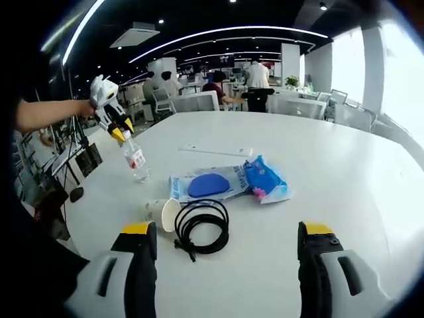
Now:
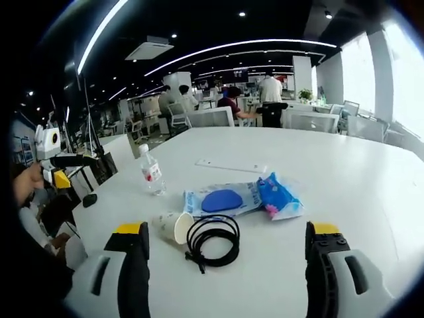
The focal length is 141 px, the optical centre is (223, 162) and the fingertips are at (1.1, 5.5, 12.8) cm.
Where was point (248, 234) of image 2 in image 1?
[237, 219]
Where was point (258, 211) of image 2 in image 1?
[245, 194]
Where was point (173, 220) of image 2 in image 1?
[159, 208]
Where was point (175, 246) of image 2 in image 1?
[164, 234]
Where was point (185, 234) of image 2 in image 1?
[172, 222]
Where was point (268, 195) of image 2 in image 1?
[255, 178]
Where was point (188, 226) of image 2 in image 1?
[175, 213]
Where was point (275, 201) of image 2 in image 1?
[263, 184]
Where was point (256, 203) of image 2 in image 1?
[243, 187]
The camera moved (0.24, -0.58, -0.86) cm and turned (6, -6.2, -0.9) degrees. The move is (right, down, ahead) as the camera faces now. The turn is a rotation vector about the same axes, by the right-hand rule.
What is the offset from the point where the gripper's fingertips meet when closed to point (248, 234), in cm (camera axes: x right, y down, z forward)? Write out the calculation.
In image 1: (237, 219)
Lens distortion: small
Without the rotation = (237, 219) rotated by (-6, 6.2, 0.9) degrees = (253, 239)
Disparity in x = 253 - 248 = 5 px, too small to triangulate
Estimated depth ~ 29.4 cm
Right of the camera ~ 5.9 cm
Down from the camera ~ 17.0 cm
Offset = (right, down, depth) - fingertips = (5.9, 17.0, 29.4) - (1.1, 5.5, 12.8) = (4.8, 11.5, 16.6) cm
Would closing now pinch that exact spot? no
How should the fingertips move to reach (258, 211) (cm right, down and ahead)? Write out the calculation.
In image 1: (245, 194)
Lens distortion: small
Without the rotation = (245, 194) rotated by (-6, 6.2, 0.9) degrees = (261, 211)
Disparity in x = 261 - 258 = 3 px, too small to triangulate
Estimated depth ~ 35.4 cm
Right of the camera ~ 9.2 cm
Down from the camera ~ 13.1 cm
Offset = (right, down, depth) - fingertips = (9.2, 13.1, 35.4) - (1.1, 5.5, 12.8) = (8.1, 7.6, 22.6) cm
Would closing now pinch that exact spot? no
